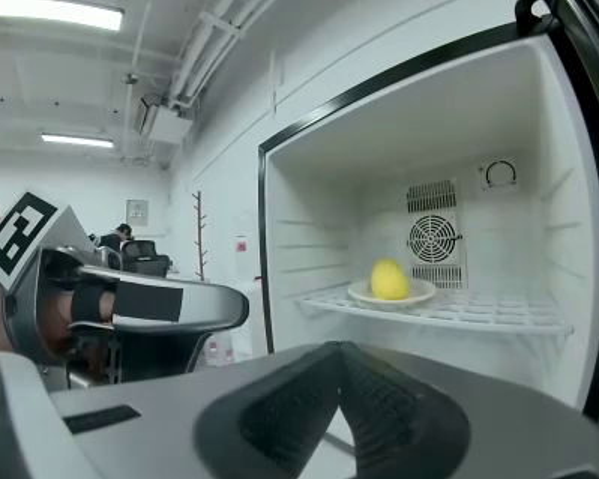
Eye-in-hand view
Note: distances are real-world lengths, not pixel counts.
Measured point to point, point (473, 191) and point (308, 72) are 1.4 metres apart.
The depth of point (201, 216) minus the depth of point (308, 72) comes out to 1.3 metres.
In this image, the depth of point (237, 337) is roughly 1.3 metres.
Going straight from point (201, 216) to point (237, 337) covers 1.7 metres.
Of point (251, 278) and point (469, 237), the more remote from the camera is point (251, 278).
Point (167, 209) has a depth from the camera of 4.3 metres.
In this image, the depth of point (473, 191) is roughly 0.3 metres.
As the crow flies, point (251, 278) to point (167, 209) is 3.8 metres.
